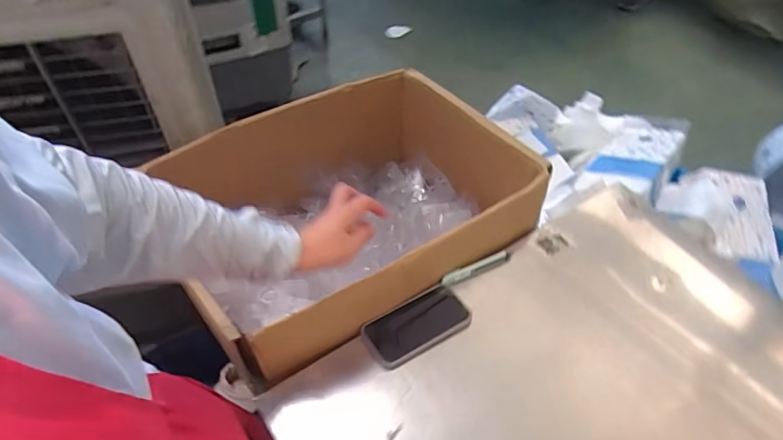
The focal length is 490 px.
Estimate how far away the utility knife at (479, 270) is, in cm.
75.7
